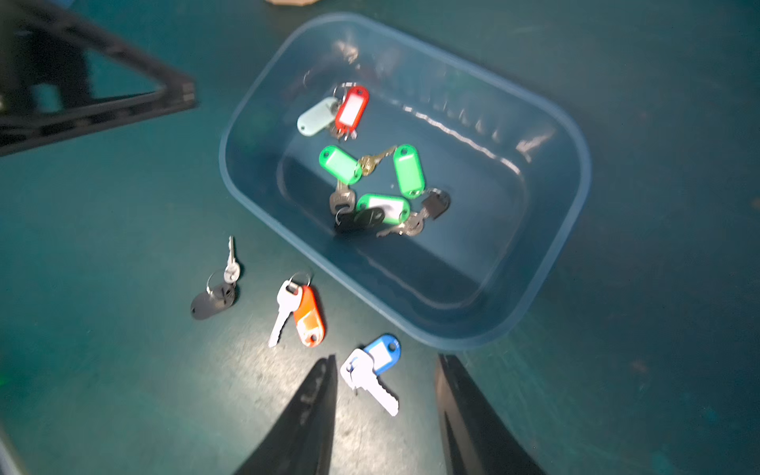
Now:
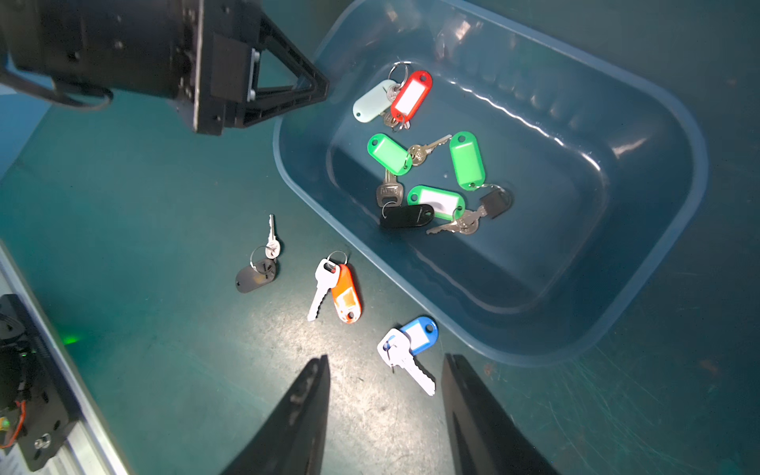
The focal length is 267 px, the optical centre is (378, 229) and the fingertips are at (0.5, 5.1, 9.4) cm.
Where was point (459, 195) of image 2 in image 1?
[404, 200]
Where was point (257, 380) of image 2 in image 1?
[213, 414]
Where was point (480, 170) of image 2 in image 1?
[420, 179]
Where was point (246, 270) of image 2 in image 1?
[202, 295]
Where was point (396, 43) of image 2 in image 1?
[339, 66]
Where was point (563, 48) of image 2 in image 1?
[480, 73]
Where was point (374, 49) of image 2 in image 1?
[320, 72]
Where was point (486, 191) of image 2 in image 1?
[426, 195]
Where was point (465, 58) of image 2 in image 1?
[403, 82]
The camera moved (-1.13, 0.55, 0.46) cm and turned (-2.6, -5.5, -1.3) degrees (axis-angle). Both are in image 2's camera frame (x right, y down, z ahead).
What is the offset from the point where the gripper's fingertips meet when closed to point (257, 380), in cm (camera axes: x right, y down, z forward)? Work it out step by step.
Match in image 1: (213, 414)
Lens distortion: small
Without the rotation = (213, 414) rotated by (2.6, 5.5, 1.3) degrees = (247, 385)
Disparity in x = 247 - 257 = -10 px
Pixels from centre = 247 - 378 = -131 px
Depth = (focal length * move right - pixels from centre * move ahead) / disparity = (267 * (-1.13) - (-131) * 0.46) / (-10) = (-301.71 - (-60.26)) / (-10) = -241.45 / (-10) = 24.1 cm
Right of the camera: about -11.0 cm
Down from the camera: about 12.7 cm
From the fingertips = (right, down, depth) - fingertips = (-11.0, 12.7, 24.1) - (0.5, 5.1, 9.4) = (-11.5, 7.6, 14.7) cm
Would the fingertips close on that exact spot? no
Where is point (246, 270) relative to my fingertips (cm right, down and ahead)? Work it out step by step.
Match in image 1: (202, 295)
Lens distortion: small
Without the rotation = (202, 295) rotated by (2.6, 5.5, 1.3) degrees = (237, 276)
Disparity in x = 237 - 246 = -9 px, too small to triangulate
Depth by eye: about 26.8 cm
Right of the camera: about -13.3 cm
Down from the camera: about 3.8 cm
From the fingertips = (right, down, depth) - fingertips = (-13.3, 3.8, 26.8) - (0.5, 5.1, 9.4) = (-13.8, -1.3, 17.4) cm
Would the fingertips close on that exact spot? no
